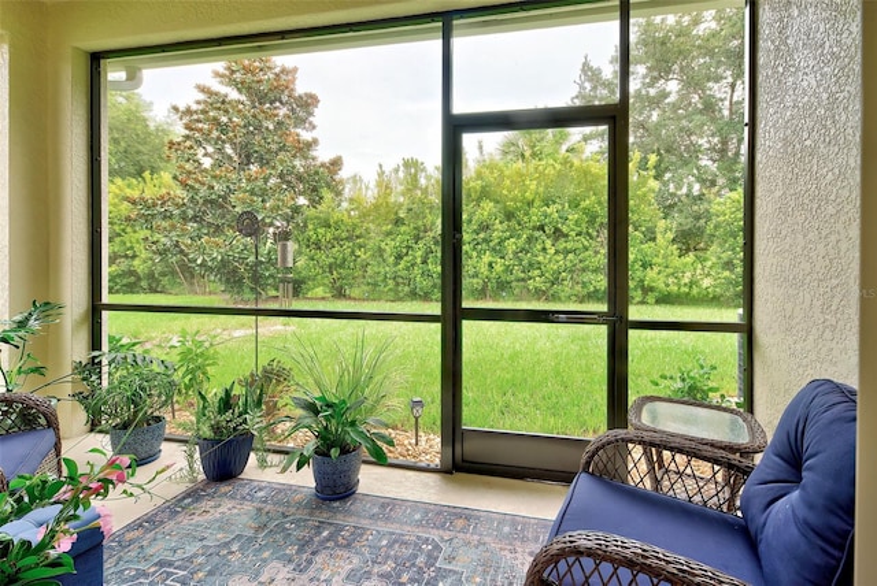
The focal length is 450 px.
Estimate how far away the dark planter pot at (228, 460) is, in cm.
260.2
